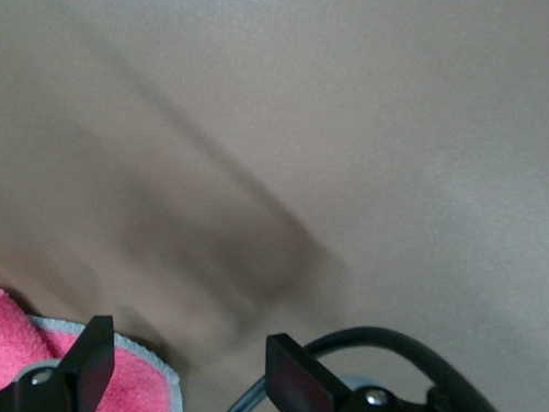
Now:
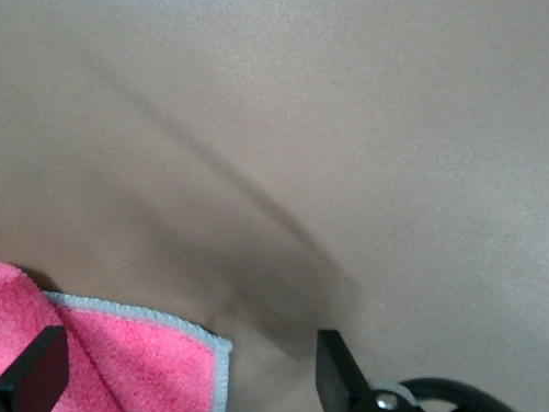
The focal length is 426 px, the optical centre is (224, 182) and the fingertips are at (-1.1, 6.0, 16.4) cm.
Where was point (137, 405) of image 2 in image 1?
out of view
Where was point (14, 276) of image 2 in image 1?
[1, 294]
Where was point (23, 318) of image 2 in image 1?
[10, 331]
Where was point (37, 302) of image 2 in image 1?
[22, 318]
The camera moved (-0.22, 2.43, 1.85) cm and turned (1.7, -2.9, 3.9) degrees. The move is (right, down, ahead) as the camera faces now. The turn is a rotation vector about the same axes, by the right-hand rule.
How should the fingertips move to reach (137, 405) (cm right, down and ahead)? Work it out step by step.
Match in image 1: out of view, so can't triangulate
Depth: about 16.2 cm
Right of the camera = (x - centre x) * depth / focal length = (137 - 224) * 16.2 / 426 = -3.3 cm
Down from the camera = (y - centre y) * depth / focal length = (405 - 182) * 16.2 / 426 = 8.5 cm
Offset = (right, down, depth) - fingertips = (-3.3, 8.5, 16.2) - (-1.1, 6.0, 16.4) = (-2.2, 2.5, -0.2) cm
Would closing now pinch that exact spot? no
